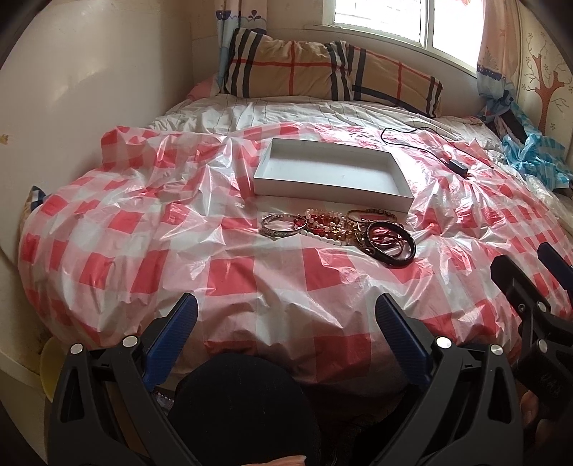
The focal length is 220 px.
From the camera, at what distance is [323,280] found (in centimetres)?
22.8

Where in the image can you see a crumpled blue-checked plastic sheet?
[533, 153]

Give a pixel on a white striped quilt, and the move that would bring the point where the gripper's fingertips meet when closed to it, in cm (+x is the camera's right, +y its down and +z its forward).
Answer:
(322, 111), offset (16.0, -55.3, 69.7)

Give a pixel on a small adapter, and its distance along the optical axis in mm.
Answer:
(458,166), 507 mm

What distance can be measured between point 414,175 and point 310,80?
744mm

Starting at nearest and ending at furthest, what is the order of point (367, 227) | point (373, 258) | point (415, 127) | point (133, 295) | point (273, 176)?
point (133, 295) < point (373, 258) < point (367, 227) < point (273, 176) < point (415, 127)

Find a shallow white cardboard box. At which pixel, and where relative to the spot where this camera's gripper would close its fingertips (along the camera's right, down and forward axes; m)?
(358, 195), offset (0.126, -0.099, 0.229)

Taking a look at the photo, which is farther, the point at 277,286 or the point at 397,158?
the point at 397,158

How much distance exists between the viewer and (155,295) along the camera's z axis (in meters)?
0.21

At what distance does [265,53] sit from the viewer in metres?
0.80

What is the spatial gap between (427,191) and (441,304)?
0.28 metres

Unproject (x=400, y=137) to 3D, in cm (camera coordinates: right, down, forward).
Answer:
(40.2, -33.2, 64.0)

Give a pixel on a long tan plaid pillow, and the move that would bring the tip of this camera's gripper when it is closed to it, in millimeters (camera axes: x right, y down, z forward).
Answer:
[322, 72], offset (180, -805, 710)

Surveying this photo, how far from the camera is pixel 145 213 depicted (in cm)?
33.4

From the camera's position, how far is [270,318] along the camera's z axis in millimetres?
206

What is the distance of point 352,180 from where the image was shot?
43.0 centimetres

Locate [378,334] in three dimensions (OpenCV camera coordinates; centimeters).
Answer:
(9.0, 9.8, 18.4)

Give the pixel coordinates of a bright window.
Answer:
(387, 18)

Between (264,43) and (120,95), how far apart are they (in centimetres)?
70.0

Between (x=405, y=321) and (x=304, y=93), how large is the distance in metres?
1.08

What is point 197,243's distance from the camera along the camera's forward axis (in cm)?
26.8

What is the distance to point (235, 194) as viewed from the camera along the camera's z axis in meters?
0.39

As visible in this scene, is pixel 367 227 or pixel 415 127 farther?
pixel 415 127
